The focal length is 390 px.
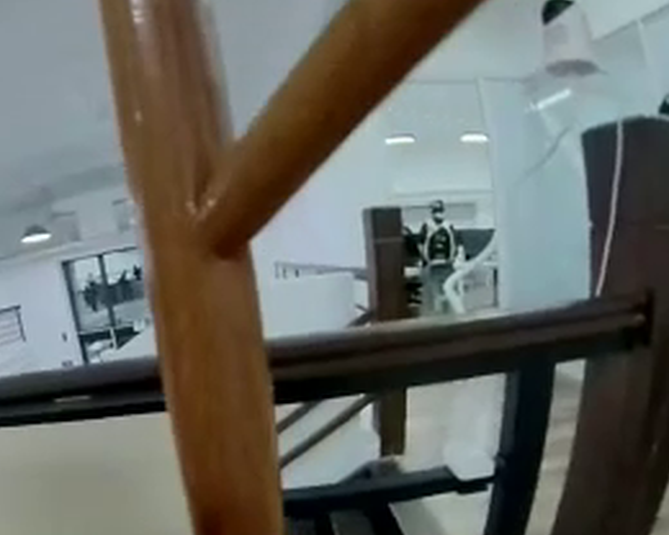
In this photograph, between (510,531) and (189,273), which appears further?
(510,531)

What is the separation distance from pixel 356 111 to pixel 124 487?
0.45 meters

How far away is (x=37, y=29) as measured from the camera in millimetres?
2442

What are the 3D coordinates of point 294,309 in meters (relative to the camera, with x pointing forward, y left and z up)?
(2.032, 0.199, -0.216)

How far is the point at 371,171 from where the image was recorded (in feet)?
10.32

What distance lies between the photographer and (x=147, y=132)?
0.10 metres

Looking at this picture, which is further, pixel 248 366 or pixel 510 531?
pixel 510 531

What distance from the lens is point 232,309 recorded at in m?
0.10

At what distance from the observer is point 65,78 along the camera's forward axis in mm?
3150

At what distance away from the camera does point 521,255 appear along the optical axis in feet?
10.78

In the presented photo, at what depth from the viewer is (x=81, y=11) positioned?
2.53 meters

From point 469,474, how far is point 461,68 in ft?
10.73

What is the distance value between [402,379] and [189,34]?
439 millimetres

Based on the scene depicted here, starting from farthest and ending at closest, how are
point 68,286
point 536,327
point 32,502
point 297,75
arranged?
point 68,286, point 536,327, point 32,502, point 297,75

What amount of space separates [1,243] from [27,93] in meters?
3.63

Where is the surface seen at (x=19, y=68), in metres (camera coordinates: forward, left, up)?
(2.700, 2.629, 2.028)

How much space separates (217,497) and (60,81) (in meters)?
4.43

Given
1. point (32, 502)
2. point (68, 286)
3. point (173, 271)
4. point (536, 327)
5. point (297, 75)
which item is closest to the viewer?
point (297, 75)

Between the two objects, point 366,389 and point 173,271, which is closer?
point 173,271

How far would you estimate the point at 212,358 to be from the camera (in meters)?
0.10

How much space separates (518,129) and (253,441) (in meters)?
3.70

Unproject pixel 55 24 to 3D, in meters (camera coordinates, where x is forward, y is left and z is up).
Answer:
(2.501, 2.041, 2.160)

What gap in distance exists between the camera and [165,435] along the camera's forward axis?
35.6cm
